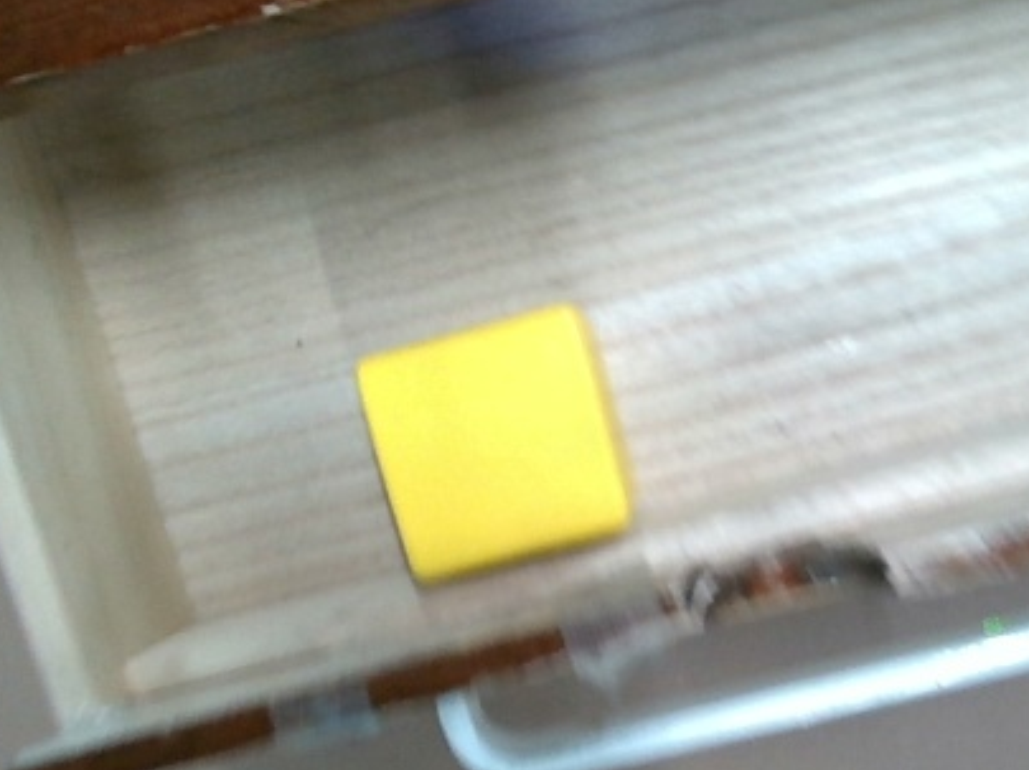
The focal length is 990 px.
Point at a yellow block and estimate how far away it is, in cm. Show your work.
Pixel: (491, 415)
Endpoints: (384, 474), (610, 413)
Size in pixels = sqrt((610 - 384)^2 + (474 - 413)^2) = 234 px
Actual size ≈ 5.0 cm
Depth = focal length * actual size / size in pixels = 990 * 5.0 / 234 = 21.2 cm
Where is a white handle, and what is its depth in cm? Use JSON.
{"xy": [773, 695], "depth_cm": 23.7}
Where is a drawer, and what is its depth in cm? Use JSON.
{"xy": [984, 229], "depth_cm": 24.9}
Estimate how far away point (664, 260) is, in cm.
25.1
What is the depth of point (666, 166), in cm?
24.8
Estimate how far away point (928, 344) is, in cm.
25.3
